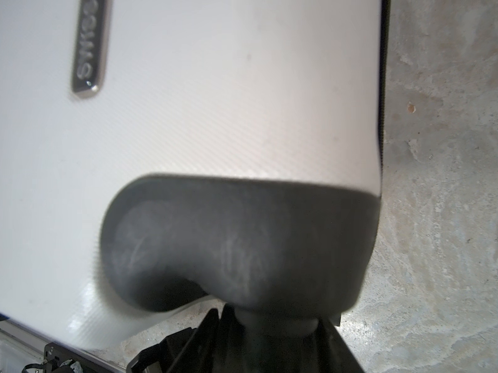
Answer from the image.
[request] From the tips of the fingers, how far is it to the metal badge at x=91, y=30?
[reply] 13 cm.
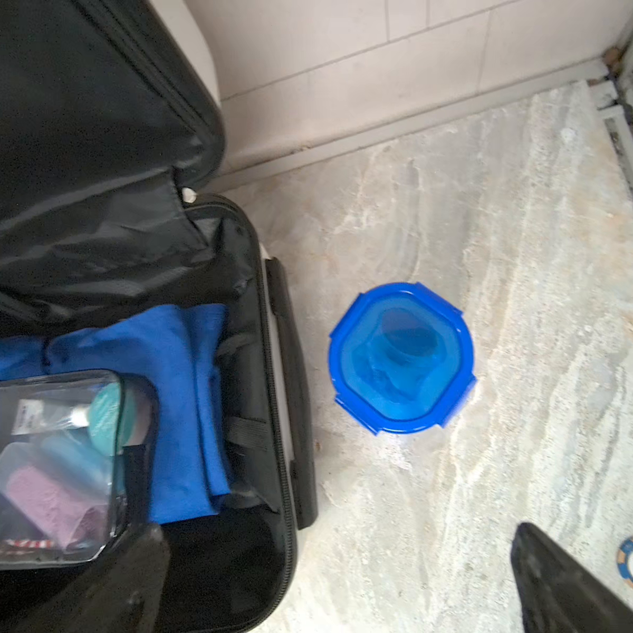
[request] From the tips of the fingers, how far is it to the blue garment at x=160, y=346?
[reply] 28 cm.
